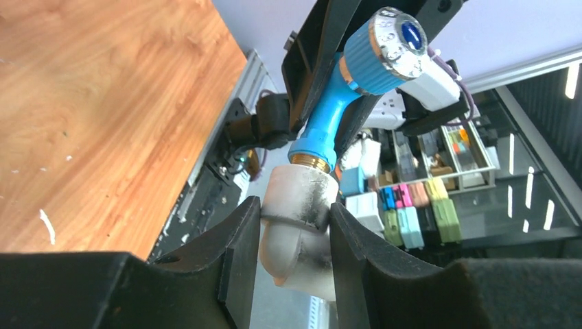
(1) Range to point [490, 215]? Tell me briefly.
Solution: Around 12.6ft.
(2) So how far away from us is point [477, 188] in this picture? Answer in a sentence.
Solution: Its depth is about 13.3ft.
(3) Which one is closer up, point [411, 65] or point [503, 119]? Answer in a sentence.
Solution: The closer one is point [411, 65].
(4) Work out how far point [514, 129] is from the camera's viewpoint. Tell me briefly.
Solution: 13.6ft from the camera.
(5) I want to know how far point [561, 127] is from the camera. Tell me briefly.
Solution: Approximately 11.9ft.
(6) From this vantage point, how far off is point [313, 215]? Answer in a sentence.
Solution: It's roughly 0.5ft from the lens.
